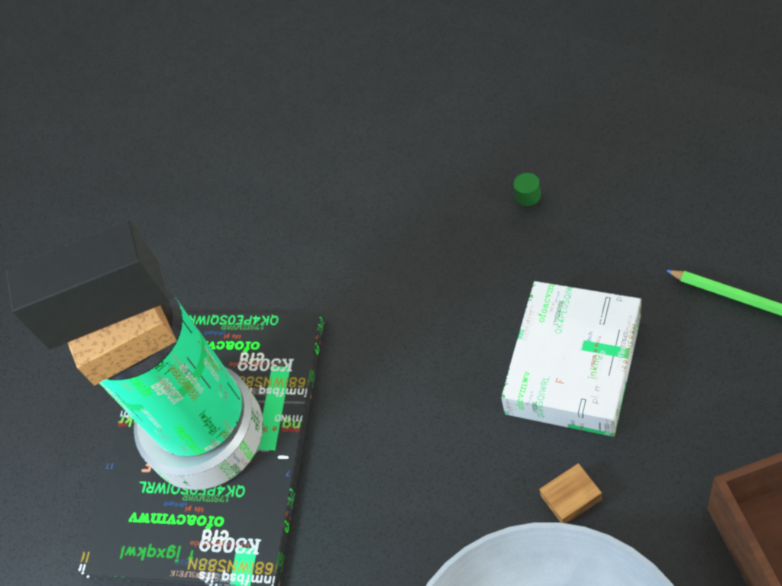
Input: Find the distance between the cap near (527, 189) and the box near (573, 358). No need to be exact. Use a full sentence.
Output: The cap near (527, 189) and the box near (573, 358) sit about 16 centimeters from each other.
Input: i need the depth for the cap near (527, 189)
No need to be exact. Use a full sentence.
Output: From where the picture was taken, the cap near (527, 189) is about 78 centimeters away.
Input: How far away from the viewer does the box near (573, 358) sit? No need to be exact. Use a full sentence.
Output: Along the camera's viewing axis, the box near (573, 358) is 68 centimeters out.
Input: how far between the block near (570, 494) and the surface at (222, 88)
No need to be exact. Use a full sentence.
Output: distance from the block near (570, 494) to the surface at (222, 88) is roughly 50 centimeters
Input: Identify whichever of the book near (232, 512) and the surface at (222, 88) lies farther from the camera. Use a full sentence.
Output: Ranking the book near (232, 512) and the surface at (222, 88) by depth, the farther comes out as the surface at (222, 88).
Input: The block near (570, 494): less than 100 centimeters from camera?
Output: yep
Input: What depth would a depth sensor at the camera report for the surface at (541, 526)? No need to be exact. Use a full sentence.
Output: Along the camera's viewing axis, the surface at (541, 526) is 61 centimeters out.
